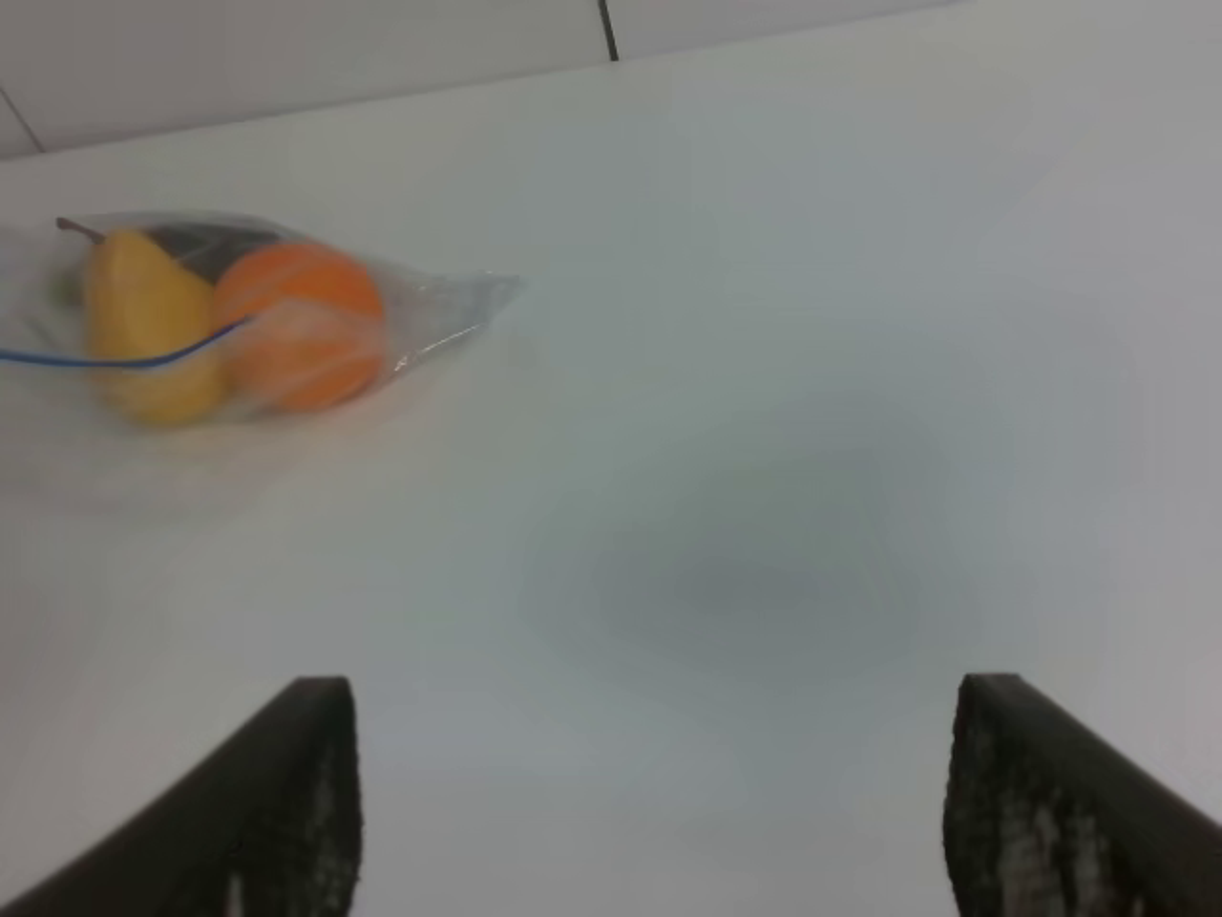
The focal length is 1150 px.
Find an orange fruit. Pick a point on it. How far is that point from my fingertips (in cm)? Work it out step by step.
Where the fingertips would meet: at (652, 761), depth ≈ 12.0 cm
Orange fruit: at (312, 352), depth ≈ 51.2 cm
Forward = object depth - fingertip depth = 51.2 - 12.0 = 39.2 cm
Right of the fingertips ≈ -13.6 cm
Down from the fingertips ≈ -8.1 cm
Distance = √(forward² + right² + down²) = √(39.2² + (-13.6)² + (-8.1)²) = 42.3 cm
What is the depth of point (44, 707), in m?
0.448
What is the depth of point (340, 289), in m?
0.510
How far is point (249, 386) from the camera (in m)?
0.524
